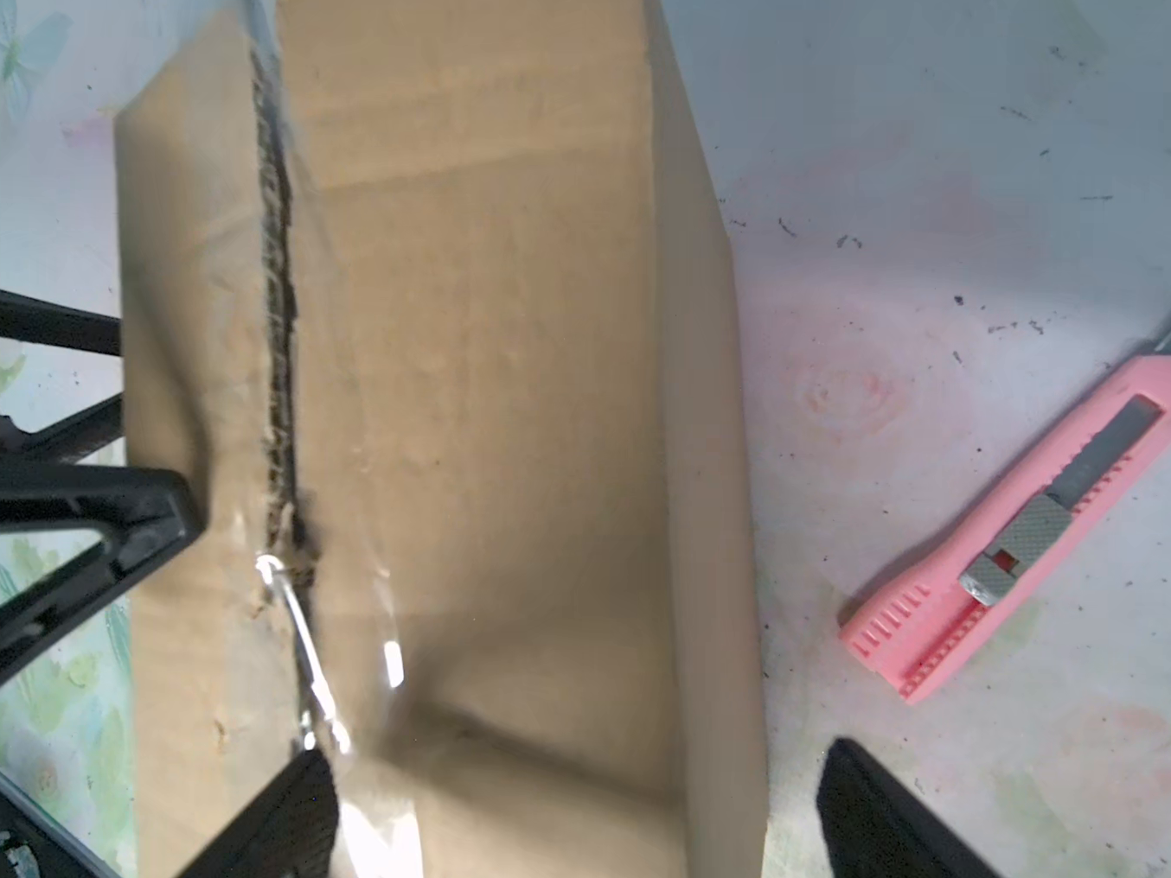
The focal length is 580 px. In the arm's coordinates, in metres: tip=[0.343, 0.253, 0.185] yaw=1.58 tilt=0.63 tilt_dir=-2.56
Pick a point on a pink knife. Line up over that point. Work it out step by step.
Pink knife: pixel (1053, 510)
Where the gripper would land: (564, 774)
Gap right in the picture ≈ 0.120 m
Gap up in the picture ≈ 0.033 m
Picture right, in the arm's axes = (cos(yaw), sin(yaw)) = (cos(1.58), sin(1.58)) = (-0.009, 1.000)
Picture up, in the arm's axes = (-sin(yaw), cos(yaw)) = (-1.000, -0.009)
Move = gap right * picture right + gap up * picture up = 0.120 * (-0.009, 1.000) + 0.033 * (-1.000, -0.009) = (-0.034, 0.120) m
New position = tip + move = (0.343, 0.253) + (-0.034, 0.120) = (0.309, 0.373) m
Distance to move = sqrt((-0.034)^2 + 0.120^2) = 0.125 m
Lined up already (within 0.02 m)? 0.125 >= 0.02, so no
